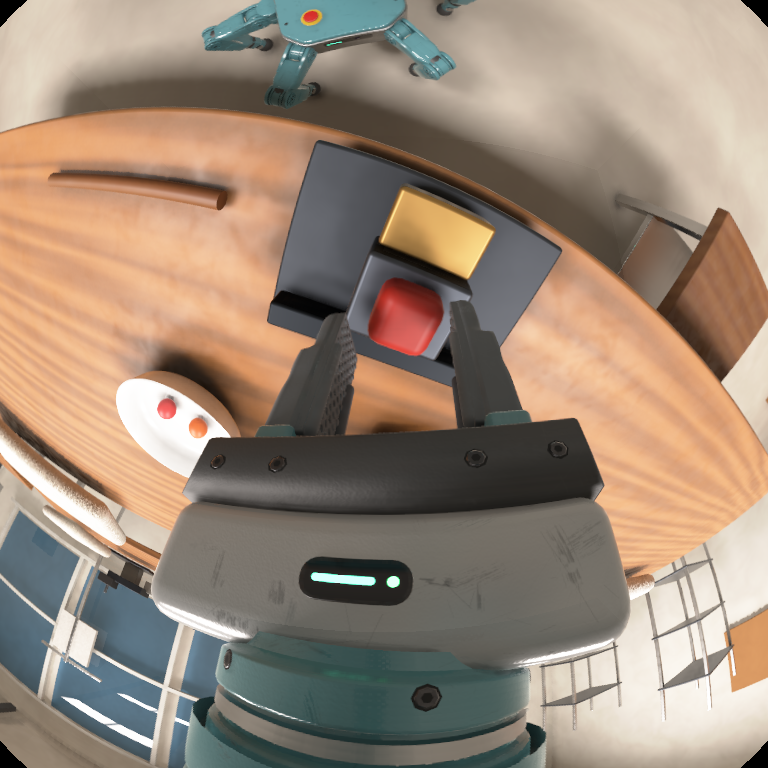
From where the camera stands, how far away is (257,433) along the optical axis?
88 millimetres

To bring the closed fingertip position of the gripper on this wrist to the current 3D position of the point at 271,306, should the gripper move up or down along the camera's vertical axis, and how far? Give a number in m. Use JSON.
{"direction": "up", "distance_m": 0.025}

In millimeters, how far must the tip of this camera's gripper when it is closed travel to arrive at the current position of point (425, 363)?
65

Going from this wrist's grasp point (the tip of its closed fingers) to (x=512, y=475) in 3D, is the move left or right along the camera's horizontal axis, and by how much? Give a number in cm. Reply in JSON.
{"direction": "right", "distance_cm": 1.7}

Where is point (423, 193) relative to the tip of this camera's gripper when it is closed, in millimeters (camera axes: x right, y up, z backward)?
(12, 70, 14)

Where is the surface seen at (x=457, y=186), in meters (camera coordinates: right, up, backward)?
(0.050, 0.133, -0.181)

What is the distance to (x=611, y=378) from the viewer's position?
26.9cm

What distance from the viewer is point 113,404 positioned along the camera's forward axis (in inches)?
14.33

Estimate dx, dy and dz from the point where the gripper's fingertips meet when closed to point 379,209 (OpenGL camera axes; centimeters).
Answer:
(-1.1, 7.9, -1.7)

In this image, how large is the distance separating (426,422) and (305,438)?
0.263 meters

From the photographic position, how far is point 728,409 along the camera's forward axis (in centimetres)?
27.8

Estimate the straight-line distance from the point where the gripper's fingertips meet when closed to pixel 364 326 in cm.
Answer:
3.2

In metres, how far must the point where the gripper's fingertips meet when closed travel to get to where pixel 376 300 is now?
0.024

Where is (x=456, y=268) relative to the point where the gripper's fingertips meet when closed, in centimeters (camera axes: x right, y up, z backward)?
(3.1, 3.7, -0.9)

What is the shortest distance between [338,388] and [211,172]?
0.666 ft

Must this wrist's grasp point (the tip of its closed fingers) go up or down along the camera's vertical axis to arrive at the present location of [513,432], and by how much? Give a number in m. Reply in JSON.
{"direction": "down", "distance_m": 0.036}

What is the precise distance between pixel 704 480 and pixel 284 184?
2.831ft

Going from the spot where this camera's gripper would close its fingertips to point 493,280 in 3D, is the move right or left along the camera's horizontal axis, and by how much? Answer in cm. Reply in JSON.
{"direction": "right", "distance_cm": 6.4}

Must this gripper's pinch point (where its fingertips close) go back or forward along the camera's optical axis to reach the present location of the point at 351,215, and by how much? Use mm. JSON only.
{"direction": "forward", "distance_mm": 21}

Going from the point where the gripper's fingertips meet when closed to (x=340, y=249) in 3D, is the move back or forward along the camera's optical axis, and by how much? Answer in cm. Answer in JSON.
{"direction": "forward", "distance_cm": 3.5}
